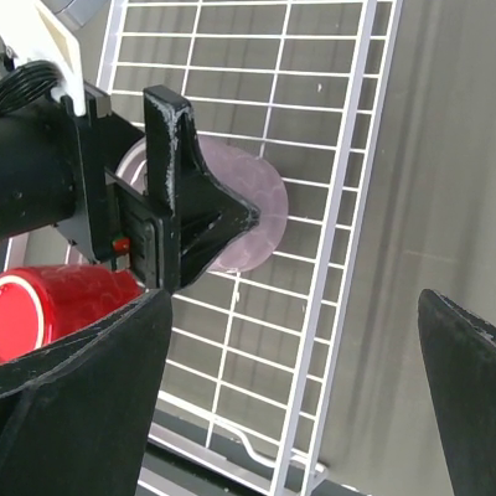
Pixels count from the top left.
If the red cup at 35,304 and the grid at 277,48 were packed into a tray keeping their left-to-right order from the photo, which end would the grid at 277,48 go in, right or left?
Right

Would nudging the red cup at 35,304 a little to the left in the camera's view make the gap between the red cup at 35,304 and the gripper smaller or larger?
Larger

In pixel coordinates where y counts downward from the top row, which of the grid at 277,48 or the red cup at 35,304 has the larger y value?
The red cup

